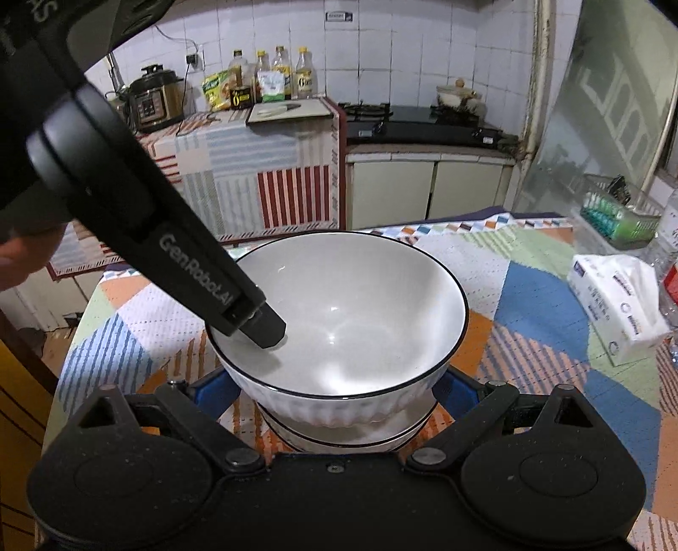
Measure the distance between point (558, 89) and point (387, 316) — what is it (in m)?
1.098

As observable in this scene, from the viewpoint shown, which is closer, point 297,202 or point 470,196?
point 297,202

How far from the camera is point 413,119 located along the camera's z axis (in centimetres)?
108.3

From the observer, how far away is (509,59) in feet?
3.003

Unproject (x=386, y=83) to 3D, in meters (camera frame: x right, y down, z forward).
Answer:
(0.233, -0.967, 1.203)

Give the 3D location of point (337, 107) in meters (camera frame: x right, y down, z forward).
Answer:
(0.007, -0.656, 0.977)

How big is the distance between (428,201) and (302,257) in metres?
1.161

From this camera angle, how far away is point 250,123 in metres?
0.836

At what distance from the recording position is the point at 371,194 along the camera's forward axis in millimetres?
1140

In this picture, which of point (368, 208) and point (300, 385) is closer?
point (300, 385)

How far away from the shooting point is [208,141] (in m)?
0.878

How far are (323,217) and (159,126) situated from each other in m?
0.770

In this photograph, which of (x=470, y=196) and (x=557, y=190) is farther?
(x=470, y=196)

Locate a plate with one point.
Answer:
(339, 441)

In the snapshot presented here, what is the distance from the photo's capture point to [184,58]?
0.947 metres

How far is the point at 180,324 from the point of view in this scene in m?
0.304

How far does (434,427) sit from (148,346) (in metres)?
0.282

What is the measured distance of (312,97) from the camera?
45.41 inches
